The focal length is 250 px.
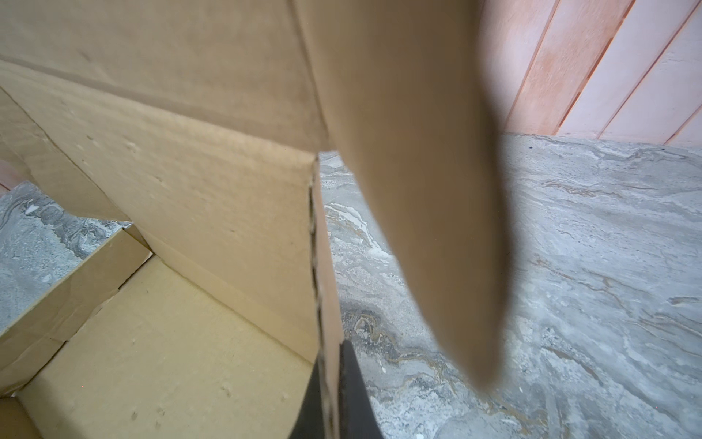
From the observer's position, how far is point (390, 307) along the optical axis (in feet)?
0.785

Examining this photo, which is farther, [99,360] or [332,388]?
[99,360]

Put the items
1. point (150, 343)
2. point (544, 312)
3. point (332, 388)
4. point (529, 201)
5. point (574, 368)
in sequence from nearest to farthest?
point (332, 388) < point (574, 368) < point (544, 312) < point (150, 343) < point (529, 201)

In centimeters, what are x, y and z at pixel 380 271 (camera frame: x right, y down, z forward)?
(4.9, 5.7, 26.2)

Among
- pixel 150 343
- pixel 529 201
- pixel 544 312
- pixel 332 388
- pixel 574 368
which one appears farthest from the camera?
pixel 529 201

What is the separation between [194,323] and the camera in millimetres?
246

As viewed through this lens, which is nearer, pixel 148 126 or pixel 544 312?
pixel 148 126

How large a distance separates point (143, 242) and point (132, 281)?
1.74 inches

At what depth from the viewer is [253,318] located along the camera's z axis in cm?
22.2

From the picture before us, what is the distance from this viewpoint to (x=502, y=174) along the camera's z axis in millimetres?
320

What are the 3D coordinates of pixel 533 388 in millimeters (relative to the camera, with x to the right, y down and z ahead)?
(155, 126, 190)

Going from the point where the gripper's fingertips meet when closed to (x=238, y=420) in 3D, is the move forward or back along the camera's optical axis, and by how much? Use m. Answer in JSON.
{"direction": "forward", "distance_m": 0.102}

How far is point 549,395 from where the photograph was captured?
0.612ft

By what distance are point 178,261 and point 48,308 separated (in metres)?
0.129

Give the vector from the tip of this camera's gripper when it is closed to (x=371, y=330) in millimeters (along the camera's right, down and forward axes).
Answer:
(36, 51, 134)

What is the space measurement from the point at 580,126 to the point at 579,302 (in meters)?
0.252

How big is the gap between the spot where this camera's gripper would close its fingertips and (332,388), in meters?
0.031

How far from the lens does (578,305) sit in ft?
0.722

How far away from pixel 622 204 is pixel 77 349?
0.593 meters

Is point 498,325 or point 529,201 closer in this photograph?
point 498,325

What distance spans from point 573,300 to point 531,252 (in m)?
0.049

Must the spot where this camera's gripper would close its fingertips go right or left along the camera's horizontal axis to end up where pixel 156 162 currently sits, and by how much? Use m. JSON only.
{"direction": "left", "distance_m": 0.070}

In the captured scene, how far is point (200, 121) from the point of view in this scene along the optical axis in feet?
0.211

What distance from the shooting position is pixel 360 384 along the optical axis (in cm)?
7.1

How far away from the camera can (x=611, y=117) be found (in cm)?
32.1

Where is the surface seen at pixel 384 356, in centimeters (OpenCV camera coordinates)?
(4.5, 11.7, 21.5)

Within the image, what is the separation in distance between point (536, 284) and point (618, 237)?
0.108 m
